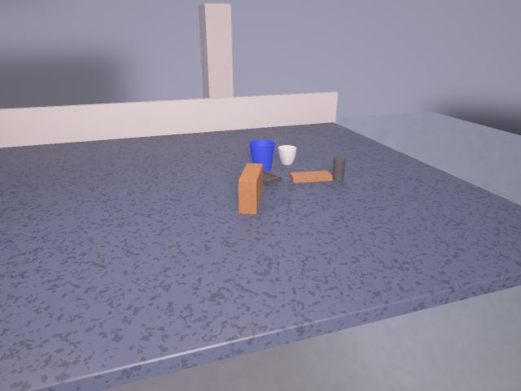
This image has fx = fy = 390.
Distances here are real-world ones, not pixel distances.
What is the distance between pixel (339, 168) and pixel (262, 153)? Around 8.7 in.
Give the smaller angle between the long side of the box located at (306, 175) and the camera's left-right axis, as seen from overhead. Around 9°.
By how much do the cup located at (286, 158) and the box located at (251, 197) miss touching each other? Around 9.1 in.
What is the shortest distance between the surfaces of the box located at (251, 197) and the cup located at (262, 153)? Around 6.1 in.
